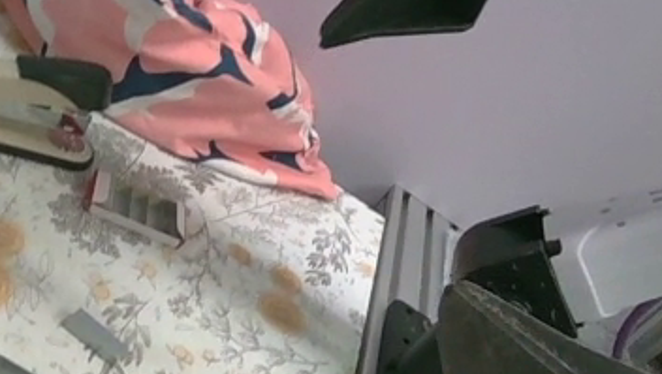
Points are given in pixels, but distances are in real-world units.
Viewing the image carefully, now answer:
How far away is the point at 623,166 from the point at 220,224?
429mm

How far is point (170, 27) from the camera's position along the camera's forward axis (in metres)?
0.576

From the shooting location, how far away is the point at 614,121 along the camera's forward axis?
0.811 metres

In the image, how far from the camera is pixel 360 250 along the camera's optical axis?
27.84 inches

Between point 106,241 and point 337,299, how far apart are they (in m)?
0.194

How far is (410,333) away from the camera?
0.628 metres

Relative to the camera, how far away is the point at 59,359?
415mm

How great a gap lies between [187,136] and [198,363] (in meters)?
0.225

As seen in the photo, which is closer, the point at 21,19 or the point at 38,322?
the point at 38,322

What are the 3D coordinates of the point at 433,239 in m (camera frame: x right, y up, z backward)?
(0.096, -0.051, -0.811)

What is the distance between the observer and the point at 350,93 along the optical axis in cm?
82.3

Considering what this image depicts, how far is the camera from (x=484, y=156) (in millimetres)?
840

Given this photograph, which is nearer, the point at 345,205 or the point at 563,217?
the point at 563,217

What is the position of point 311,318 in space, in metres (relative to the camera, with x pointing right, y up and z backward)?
(-0.016, -0.095, -0.587)

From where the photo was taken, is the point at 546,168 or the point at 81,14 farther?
the point at 546,168

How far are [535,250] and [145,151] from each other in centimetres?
30.3

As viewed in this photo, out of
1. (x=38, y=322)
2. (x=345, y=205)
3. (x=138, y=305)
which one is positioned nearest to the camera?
(x=38, y=322)

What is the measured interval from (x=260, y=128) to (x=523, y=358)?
572 millimetres

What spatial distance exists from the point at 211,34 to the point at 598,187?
442 millimetres

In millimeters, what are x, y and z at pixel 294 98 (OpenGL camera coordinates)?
(-34, 77, -709)

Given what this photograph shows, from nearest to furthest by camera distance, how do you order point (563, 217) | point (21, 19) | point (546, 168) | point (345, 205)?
1. point (563, 217)
2. point (21, 19)
3. point (345, 205)
4. point (546, 168)

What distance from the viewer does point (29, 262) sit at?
1.491 feet

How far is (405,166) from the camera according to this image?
2.798ft
